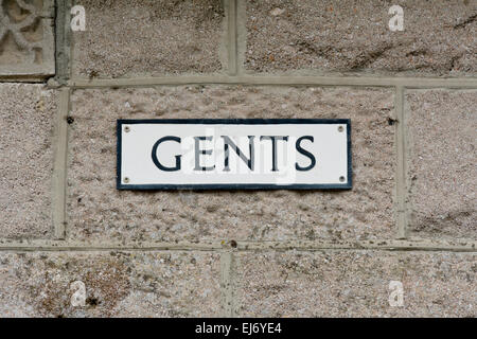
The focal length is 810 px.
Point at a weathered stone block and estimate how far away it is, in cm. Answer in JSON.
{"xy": [229, 207], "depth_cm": 112.0}
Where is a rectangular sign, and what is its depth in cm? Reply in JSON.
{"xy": [235, 155], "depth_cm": 111.1}
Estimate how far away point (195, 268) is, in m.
1.11
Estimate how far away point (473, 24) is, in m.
1.14
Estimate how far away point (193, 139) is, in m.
1.11
